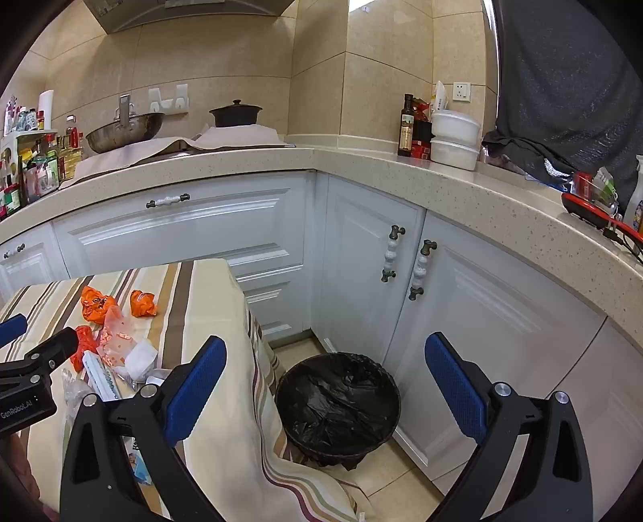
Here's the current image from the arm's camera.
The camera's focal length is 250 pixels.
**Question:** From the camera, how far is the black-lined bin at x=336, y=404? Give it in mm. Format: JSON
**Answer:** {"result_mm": 533}

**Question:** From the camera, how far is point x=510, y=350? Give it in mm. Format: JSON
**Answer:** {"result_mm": 279}

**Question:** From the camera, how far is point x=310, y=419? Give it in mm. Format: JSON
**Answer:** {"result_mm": 517}

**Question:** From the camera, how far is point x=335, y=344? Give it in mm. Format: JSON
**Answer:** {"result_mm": 830}

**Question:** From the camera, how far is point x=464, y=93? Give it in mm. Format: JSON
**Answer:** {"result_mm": 666}

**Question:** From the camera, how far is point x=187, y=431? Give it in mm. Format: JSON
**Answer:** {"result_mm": 61}

